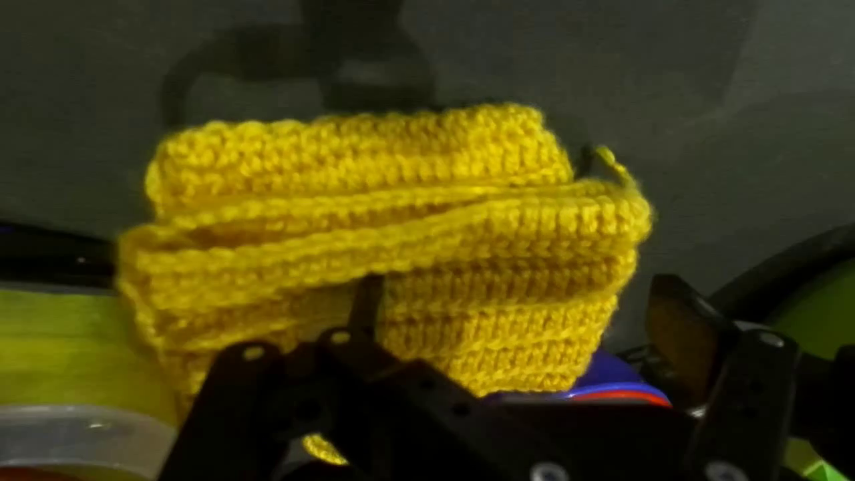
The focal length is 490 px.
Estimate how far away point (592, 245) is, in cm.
15.9
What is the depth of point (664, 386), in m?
0.325
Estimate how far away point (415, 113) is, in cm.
16.4
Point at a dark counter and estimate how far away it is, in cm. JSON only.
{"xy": [668, 67], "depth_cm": 17.3}
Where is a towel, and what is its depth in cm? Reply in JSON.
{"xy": [374, 248], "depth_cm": 13.9}
